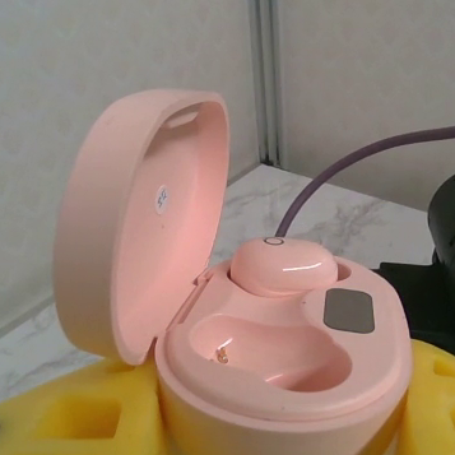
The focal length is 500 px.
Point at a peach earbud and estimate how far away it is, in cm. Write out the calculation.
Location: (274, 267)
Edges: (231, 267), (337, 267)
Size in the image = 337 - 231 = 106 px
Physical size ≈ 2.1 cm
Depth = focal length * physical size / size in the image = 500 * 2.1 / 106 = 9.9 cm
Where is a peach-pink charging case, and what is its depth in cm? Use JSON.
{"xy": [283, 403], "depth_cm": 6.4}
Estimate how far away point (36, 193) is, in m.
0.577
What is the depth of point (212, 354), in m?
0.078
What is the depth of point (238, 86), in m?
0.836
